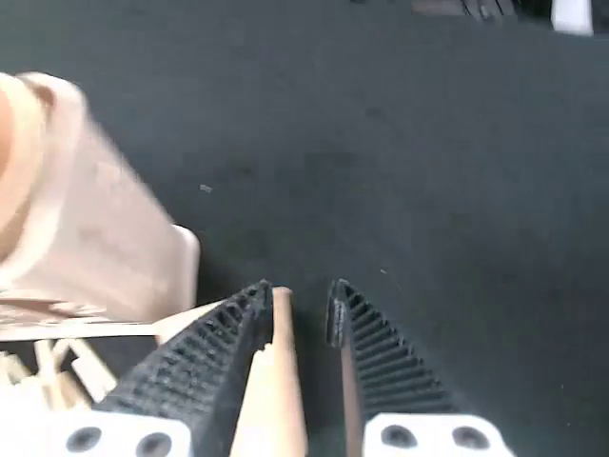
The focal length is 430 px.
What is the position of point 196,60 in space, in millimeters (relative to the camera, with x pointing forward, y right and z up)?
(310, -73, 115)

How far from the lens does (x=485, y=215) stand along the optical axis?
0.270 meters

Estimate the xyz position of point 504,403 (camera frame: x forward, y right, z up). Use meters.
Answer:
(0.248, 0.118, -0.103)

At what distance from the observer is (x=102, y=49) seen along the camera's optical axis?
0.320 meters

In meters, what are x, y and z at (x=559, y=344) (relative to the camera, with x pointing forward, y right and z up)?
(0.253, 0.152, -0.071)

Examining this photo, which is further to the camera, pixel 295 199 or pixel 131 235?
pixel 295 199

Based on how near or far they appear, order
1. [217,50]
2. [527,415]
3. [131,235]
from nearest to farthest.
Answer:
[131,235], [527,415], [217,50]

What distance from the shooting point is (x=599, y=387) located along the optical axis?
0.809 ft

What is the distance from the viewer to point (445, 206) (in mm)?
274

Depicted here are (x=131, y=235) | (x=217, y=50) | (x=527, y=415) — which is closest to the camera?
(x=131, y=235)

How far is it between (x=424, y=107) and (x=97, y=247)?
0.721 ft

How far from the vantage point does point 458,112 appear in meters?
0.284

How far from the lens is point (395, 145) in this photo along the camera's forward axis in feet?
0.932

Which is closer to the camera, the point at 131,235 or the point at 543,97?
the point at 131,235

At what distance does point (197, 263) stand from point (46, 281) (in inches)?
5.54

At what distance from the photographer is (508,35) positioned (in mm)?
291

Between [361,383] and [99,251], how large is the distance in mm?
114

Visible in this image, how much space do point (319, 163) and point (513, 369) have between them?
17.1 centimetres

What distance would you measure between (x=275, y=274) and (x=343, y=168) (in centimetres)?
8.2

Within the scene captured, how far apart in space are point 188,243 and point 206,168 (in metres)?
0.056

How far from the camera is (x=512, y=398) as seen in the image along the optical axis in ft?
0.814

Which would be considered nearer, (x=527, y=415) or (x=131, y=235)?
(x=131, y=235)

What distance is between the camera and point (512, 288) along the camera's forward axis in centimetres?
26.1
